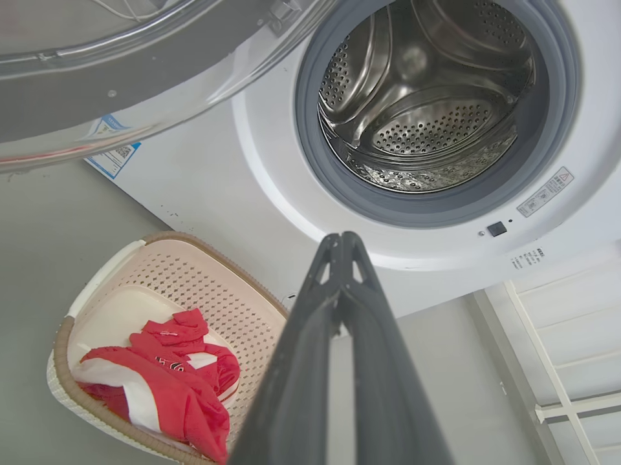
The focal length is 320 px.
Query: Does the camera see the surface at column 92, row 192 from a shorter distance than the surface at column 9, row 259? Yes or no?
Result: no
Query: Estimate the true distance between the surface at column 605, row 345 and the surface at column 146, row 330.
Result: 1.920 m
Query: Which sits in front relative to the camera, the surface at column 517, row 153 or the surface at column 271, row 247?
Result: the surface at column 517, row 153
Query: Please estimate how far the surface at column 219, row 203 lies from the surface at column 92, row 192.
Result: 0.219 m
Query: Who's farther from the camera here, the surface at column 605, row 345 or the surface at column 219, row 203?
Result: the surface at column 605, row 345
